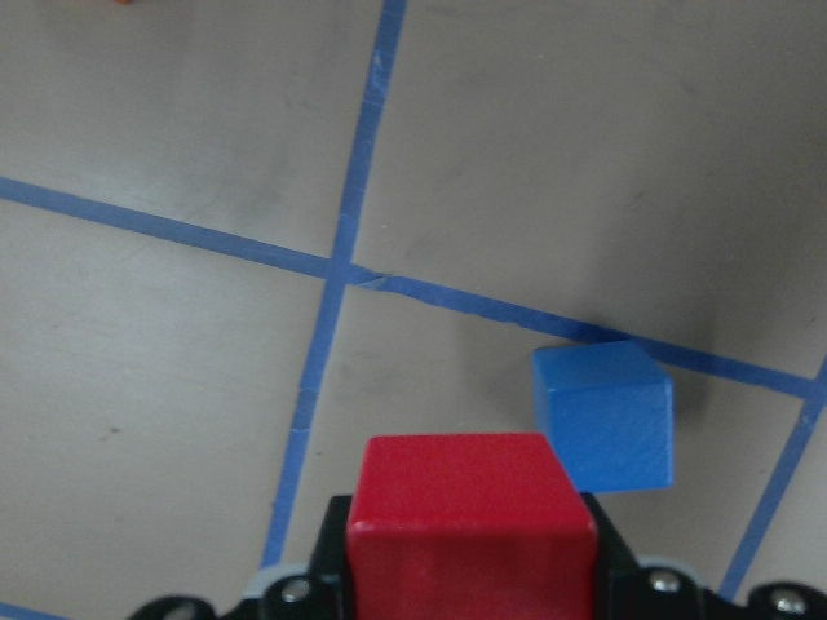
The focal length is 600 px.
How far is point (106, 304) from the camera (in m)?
0.288
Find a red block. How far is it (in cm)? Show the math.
Position in the image: (472, 526)
Opposite edges: (348, 527), (595, 527)
Apparent size = 595 − 348 = 247 px
Real size ≈ 5.1 cm
Depth = focal length × real size ÷ apparent size = 600 × 5.1 ÷ 247 = 12.4 cm
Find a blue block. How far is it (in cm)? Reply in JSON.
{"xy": [601, 394], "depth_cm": 23.4}
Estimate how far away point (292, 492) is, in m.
0.309
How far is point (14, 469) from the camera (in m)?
0.312
